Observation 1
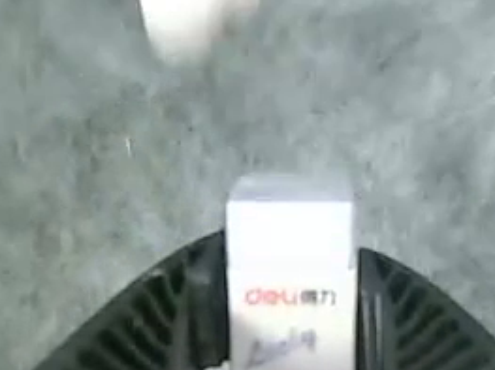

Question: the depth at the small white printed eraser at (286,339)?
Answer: Approximately 0.124 meters.

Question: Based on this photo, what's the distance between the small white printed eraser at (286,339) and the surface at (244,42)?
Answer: Approximately 0.097 meters.

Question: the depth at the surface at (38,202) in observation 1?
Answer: Approximately 0.208 meters.

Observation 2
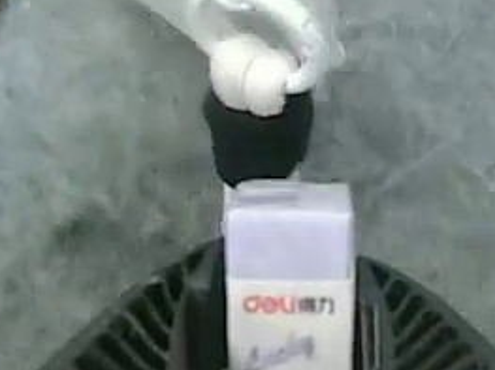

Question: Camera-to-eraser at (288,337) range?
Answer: Approximately 0.123 meters.

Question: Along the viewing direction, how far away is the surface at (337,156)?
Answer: Approximately 0.324 meters.

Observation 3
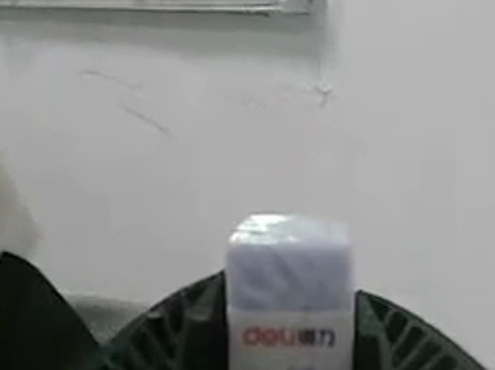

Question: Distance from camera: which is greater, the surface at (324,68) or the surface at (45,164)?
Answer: The surface at (45,164).

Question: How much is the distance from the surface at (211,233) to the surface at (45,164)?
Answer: Approximately 0.307 meters.

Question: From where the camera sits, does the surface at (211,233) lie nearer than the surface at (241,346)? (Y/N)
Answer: N.

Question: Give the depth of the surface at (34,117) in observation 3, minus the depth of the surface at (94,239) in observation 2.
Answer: 0.678 meters.

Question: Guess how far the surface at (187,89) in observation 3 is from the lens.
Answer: Approximately 0.749 meters.

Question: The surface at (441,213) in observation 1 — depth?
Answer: Approximately 0.210 meters.

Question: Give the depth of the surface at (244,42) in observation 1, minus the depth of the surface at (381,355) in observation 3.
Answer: 0.091 meters.

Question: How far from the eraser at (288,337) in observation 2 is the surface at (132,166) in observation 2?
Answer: Approximately 0.203 meters.

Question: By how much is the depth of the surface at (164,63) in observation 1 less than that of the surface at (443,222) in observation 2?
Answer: 0.110 meters.

